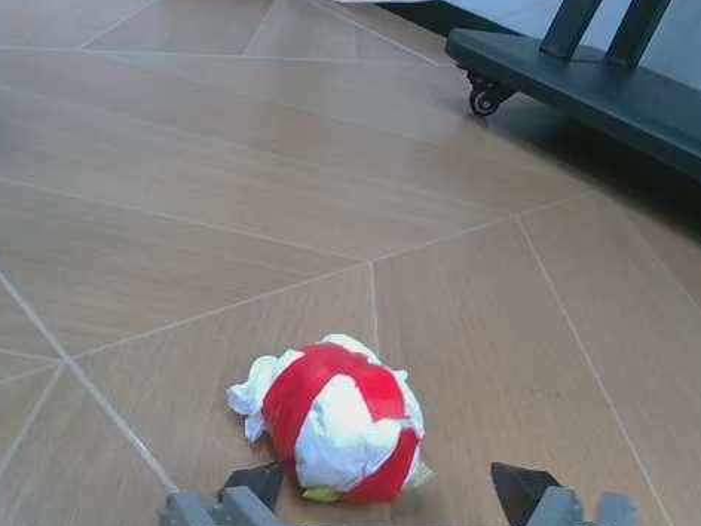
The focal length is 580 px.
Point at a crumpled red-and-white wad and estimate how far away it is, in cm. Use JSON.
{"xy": [339, 419], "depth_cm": 21.1}
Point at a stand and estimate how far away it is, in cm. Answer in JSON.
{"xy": [679, 116], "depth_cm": 65.9}
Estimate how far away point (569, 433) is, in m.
0.303
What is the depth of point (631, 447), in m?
0.307
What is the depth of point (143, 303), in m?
0.293
